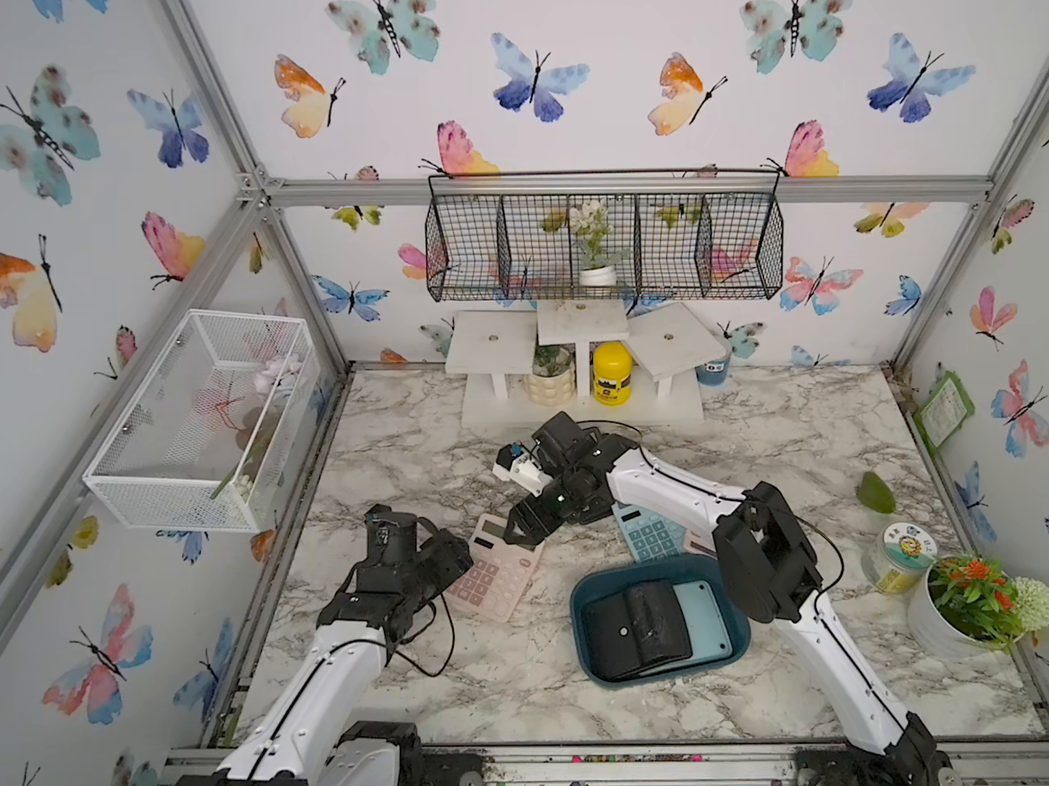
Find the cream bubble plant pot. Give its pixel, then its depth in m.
(551, 381), 1.100 m
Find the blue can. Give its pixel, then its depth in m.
(714, 373), 1.168 m
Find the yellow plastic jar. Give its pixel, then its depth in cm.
(612, 363), 107.2 cm
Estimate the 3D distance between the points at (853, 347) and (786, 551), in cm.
73.2
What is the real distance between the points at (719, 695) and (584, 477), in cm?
37.2
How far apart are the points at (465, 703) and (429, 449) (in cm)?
45.9
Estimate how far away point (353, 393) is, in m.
1.185
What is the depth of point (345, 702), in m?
0.521
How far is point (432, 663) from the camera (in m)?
0.858
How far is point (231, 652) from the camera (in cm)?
91.1
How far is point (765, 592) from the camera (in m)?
0.613
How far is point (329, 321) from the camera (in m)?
1.177
